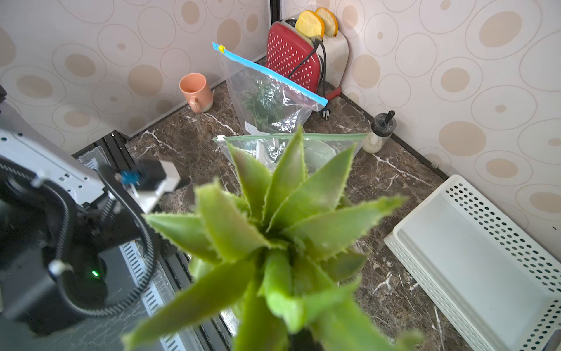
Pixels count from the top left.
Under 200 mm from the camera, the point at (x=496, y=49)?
no
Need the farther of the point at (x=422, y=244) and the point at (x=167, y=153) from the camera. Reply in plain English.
Looks like the point at (x=167, y=153).
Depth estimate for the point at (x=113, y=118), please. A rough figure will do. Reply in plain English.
Close to 664 mm.
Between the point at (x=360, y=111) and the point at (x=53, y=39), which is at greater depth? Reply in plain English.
The point at (x=360, y=111) lies farther out.
